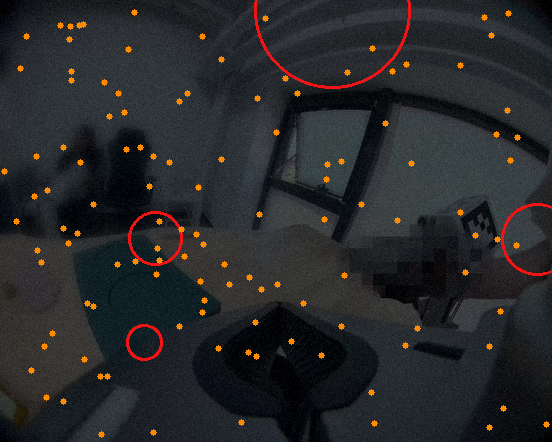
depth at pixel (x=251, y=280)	13.5 inches
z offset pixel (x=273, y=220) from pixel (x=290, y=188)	10.0 inches
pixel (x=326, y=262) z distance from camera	20.7 inches
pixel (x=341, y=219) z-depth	39.0 inches
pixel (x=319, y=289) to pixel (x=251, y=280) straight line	7.3 inches
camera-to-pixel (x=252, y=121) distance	53.0 inches
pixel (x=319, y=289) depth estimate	14.5 inches
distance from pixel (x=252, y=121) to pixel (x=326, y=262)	57.9 inches
